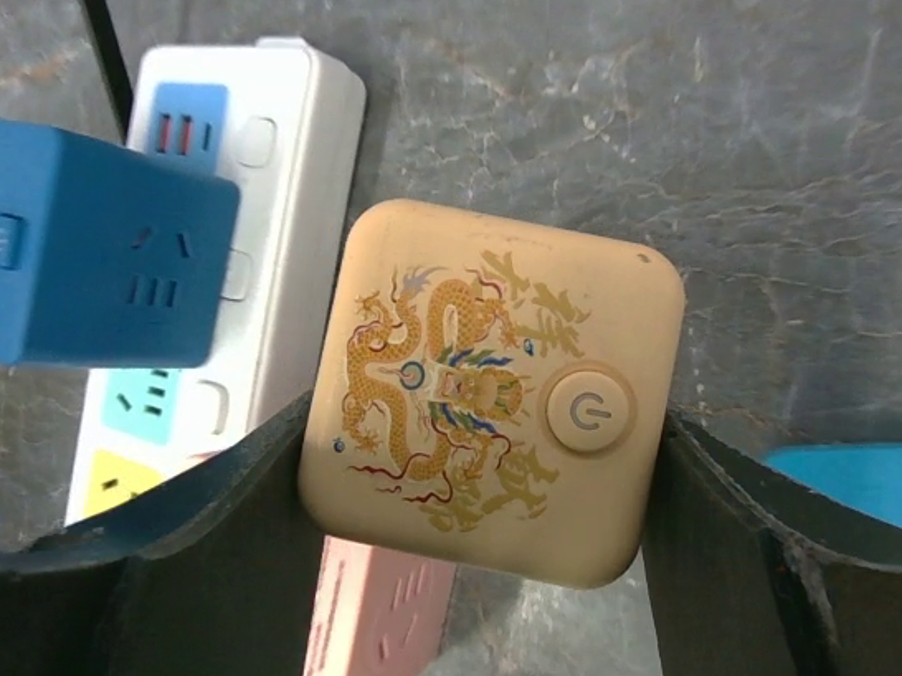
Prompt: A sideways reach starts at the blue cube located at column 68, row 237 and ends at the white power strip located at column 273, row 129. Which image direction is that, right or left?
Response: right

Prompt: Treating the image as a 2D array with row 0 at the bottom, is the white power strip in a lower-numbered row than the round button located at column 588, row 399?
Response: no

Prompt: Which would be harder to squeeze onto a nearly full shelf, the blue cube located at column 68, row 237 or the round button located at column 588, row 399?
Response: the blue cube

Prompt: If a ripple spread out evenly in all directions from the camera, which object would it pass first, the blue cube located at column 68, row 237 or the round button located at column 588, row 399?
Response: the round button

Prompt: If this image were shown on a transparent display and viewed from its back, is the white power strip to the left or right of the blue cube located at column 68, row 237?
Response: left

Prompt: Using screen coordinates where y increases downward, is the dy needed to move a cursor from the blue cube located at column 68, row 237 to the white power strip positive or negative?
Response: negative

